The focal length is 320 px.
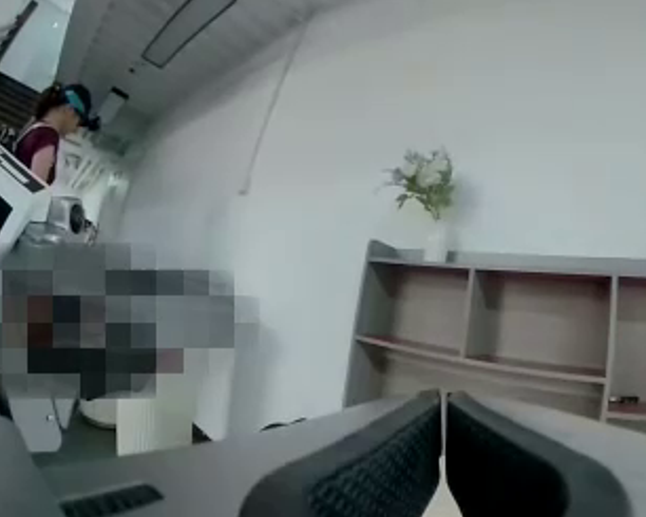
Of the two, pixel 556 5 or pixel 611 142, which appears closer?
pixel 611 142

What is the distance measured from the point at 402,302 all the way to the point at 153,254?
2406 millimetres

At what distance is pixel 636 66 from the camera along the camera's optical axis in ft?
1.767

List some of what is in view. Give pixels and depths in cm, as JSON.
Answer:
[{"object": "low open shelf", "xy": [543, 321], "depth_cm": 65.2}]

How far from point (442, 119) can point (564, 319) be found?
780 millimetres

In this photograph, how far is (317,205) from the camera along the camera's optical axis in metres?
1.347

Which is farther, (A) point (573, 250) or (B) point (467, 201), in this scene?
(B) point (467, 201)

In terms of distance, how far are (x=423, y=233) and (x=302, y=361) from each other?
66.2 centimetres

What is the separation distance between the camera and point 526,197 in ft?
2.439

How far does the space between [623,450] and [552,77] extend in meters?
1.123

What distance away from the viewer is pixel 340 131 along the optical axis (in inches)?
53.62

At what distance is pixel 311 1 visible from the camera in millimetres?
1855

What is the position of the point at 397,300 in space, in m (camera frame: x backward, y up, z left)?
(-0.975, -0.134, -0.226)

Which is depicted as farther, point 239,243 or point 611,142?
point 239,243

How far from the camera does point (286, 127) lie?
1.694 meters

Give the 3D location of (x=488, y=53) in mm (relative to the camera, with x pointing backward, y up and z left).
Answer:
(-917, 758, -557)

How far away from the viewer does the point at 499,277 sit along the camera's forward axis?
0.742m

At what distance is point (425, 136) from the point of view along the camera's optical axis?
1.037 m
